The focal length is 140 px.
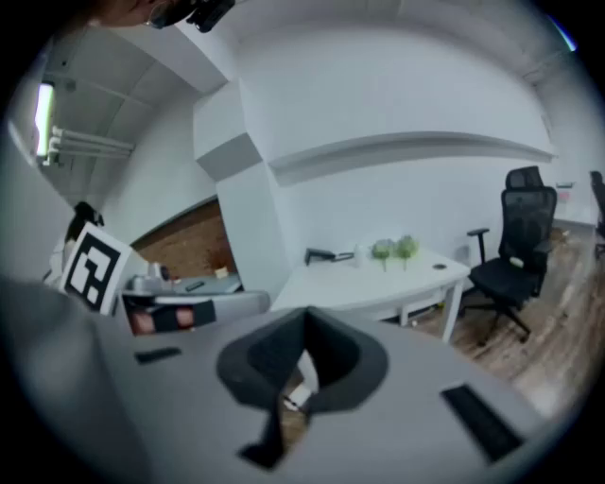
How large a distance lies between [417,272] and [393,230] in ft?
1.71

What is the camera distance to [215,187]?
96.7 cm

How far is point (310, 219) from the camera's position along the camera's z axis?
102.0 centimetres

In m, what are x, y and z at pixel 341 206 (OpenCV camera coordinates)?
(0.261, -0.219, 0.971)

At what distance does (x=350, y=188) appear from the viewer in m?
0.94

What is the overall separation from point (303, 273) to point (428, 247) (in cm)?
98.3

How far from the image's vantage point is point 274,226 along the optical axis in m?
0.87

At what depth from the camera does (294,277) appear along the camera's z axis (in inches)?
30.89

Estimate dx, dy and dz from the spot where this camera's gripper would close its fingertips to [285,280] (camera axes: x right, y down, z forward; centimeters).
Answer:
(-11.6, 22.9, 80.8)

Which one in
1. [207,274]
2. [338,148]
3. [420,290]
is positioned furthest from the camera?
[207,274]

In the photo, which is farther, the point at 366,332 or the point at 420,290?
the point at 420,290

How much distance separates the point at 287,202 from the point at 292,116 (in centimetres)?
59.6

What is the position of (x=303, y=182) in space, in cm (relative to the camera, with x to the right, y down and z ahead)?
(-0.5, -39.5, 98.7)

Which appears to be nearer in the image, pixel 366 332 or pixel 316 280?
pixel 366 332

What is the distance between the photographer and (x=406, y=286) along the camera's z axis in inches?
16.91

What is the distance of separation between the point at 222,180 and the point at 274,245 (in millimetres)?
599

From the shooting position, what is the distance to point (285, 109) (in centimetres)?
75.9

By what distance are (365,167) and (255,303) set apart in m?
1.07

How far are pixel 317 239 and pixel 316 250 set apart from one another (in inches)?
3.62

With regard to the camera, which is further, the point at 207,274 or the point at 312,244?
the point at 207,274

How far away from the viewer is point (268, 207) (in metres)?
0.86

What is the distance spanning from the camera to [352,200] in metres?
0.95

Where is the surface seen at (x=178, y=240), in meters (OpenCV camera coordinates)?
(-1.420, 0.033, 1.292)

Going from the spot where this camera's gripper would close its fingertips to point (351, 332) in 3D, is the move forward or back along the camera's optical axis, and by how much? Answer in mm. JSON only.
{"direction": "back", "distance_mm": 41}

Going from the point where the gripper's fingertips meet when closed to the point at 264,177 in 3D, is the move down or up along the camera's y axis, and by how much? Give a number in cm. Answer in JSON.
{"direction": "up", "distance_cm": 43.1}

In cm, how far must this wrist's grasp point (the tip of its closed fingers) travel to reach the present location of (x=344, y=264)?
73.9

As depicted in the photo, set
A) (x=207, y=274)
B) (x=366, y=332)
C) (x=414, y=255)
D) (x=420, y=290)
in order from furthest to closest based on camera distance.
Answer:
(x=207, y=274) > (x=414, y=255) > (x=420, y=290) > (x=366, y=332)
